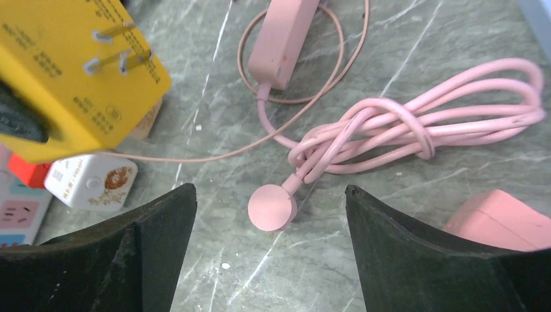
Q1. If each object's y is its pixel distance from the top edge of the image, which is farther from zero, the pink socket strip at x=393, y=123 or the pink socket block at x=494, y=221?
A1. The pink socket block

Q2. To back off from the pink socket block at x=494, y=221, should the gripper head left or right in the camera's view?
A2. Left

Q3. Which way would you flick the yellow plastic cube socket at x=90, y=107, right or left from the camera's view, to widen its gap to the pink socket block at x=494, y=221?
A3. Left

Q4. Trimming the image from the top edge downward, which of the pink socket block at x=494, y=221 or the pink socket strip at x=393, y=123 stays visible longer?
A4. The pink socket block

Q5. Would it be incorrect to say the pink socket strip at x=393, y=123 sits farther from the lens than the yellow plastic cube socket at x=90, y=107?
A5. No

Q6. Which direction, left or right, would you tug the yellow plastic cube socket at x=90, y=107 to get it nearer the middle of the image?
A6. Right

